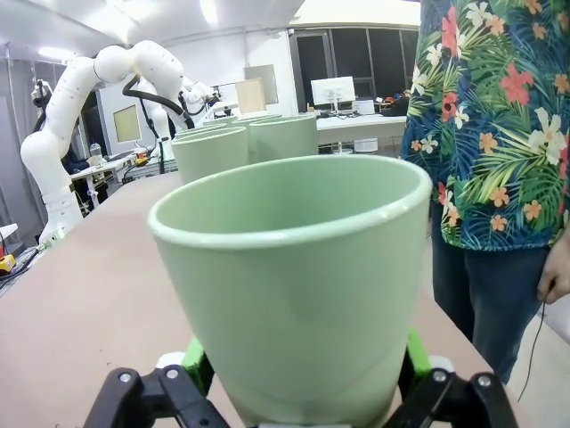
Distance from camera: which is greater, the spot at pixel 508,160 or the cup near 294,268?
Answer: Farther: the spot at pixel 508,160
